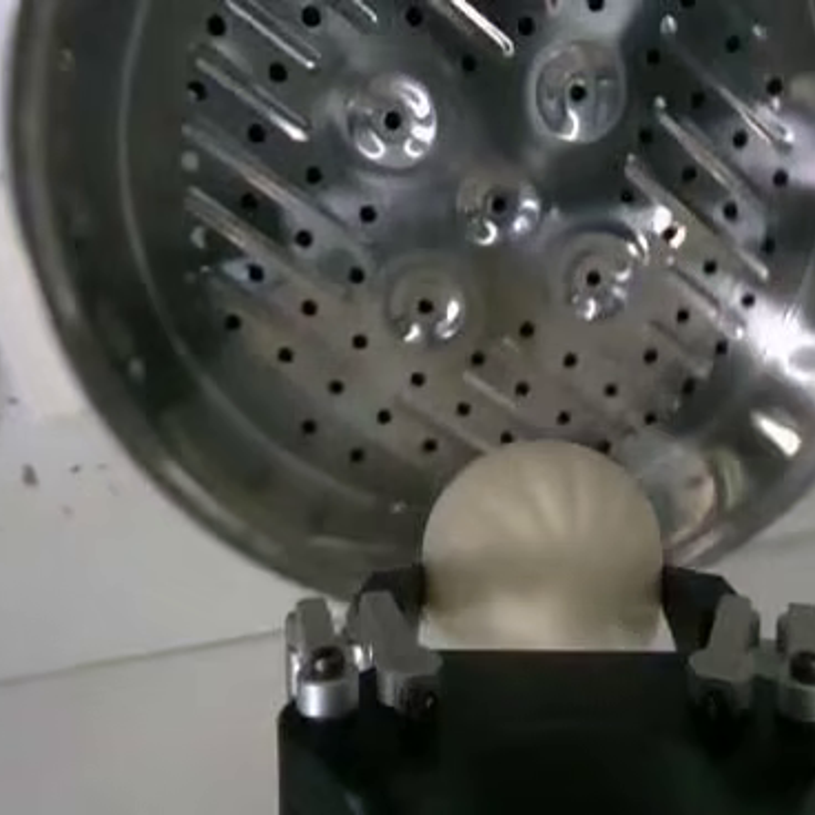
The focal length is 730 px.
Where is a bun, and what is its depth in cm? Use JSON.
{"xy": [541, 532], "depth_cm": 22.1}
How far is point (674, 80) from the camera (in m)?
0.287
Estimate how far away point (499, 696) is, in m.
0.147
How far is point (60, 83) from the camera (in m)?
0.213
